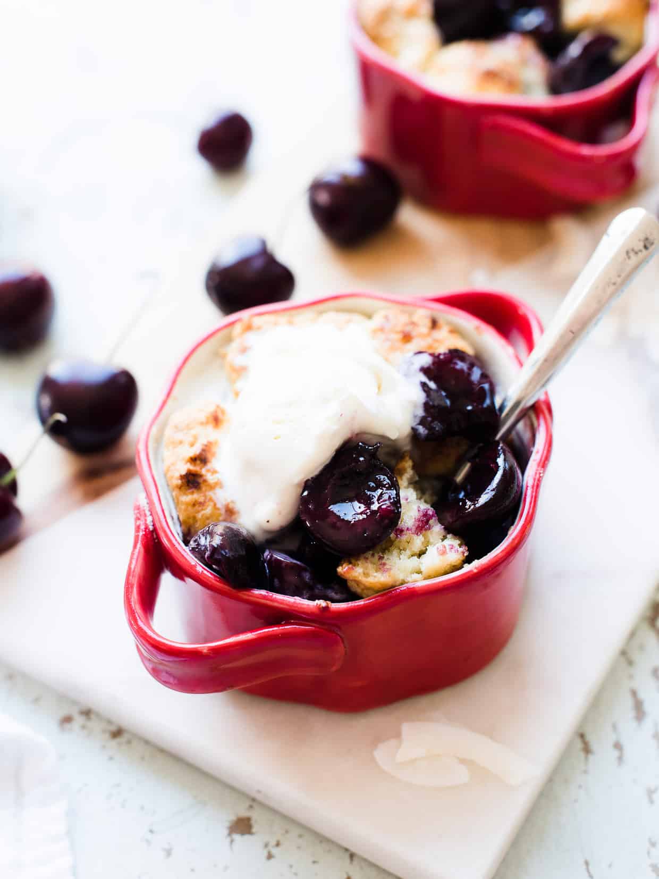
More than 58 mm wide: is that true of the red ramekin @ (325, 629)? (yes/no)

Yes.

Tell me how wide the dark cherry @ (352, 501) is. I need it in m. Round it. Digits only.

0.02

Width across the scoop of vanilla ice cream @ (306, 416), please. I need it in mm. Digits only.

43

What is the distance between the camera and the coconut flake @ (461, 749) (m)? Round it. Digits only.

0.38

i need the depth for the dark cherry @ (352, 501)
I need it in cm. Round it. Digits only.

35

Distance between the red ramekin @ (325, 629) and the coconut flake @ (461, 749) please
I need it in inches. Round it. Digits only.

2

